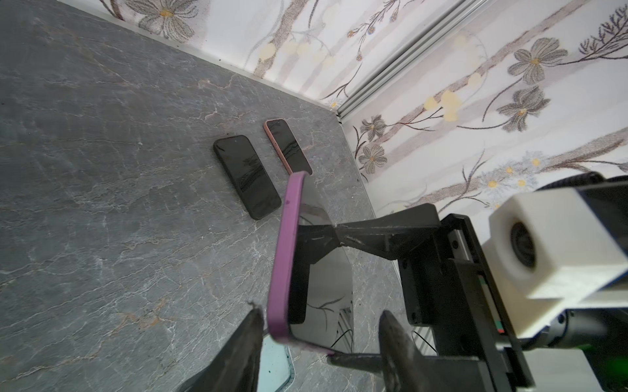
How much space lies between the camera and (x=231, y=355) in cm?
6.6

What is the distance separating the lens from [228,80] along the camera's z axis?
1.539 feet

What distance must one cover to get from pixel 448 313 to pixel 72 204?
1.188ft

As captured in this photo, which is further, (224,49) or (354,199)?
(354,199)

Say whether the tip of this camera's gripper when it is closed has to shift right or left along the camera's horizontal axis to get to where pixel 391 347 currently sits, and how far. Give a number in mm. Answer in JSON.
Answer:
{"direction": "right", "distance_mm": 25}

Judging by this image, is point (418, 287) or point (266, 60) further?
point (266, 60)

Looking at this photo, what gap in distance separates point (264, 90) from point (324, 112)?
24.6cm

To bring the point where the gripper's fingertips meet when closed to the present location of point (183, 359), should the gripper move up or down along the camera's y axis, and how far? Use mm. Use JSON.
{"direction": "down", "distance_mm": 127}

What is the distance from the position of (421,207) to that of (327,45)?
56.5 centimetres

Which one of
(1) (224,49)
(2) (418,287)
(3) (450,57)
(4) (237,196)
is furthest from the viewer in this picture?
(3) (450,57)

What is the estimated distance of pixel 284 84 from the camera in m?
0.644

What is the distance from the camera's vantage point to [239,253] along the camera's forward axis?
13.49 inches

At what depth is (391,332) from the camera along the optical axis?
78 millimetres

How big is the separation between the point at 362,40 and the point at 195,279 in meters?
0.671

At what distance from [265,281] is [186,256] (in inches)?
4.93

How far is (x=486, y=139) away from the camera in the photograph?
0.608 m

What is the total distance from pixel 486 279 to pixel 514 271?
0.049 m

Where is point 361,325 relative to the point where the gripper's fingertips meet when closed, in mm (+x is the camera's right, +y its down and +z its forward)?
(90, 222, 391)

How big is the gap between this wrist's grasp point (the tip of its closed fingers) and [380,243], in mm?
100

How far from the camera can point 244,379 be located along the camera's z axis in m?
0.075

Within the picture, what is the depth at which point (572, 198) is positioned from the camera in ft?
0.263

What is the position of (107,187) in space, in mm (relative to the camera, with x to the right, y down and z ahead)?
(-249, -6, 254)

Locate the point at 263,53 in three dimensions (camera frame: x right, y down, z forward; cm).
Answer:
(-14.2, -31.9, 53.1)

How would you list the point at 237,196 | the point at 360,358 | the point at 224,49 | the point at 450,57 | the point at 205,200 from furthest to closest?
1. the point at 450,57
2. the point at 224,49
3. the point at 237,196
4. the point at 205,200
5. the point at 360,358

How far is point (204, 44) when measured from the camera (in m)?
0.458

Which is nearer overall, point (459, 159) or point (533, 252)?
point (533, 252)

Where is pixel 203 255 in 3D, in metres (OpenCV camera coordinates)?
(-0.164, 0.081, 0.304)
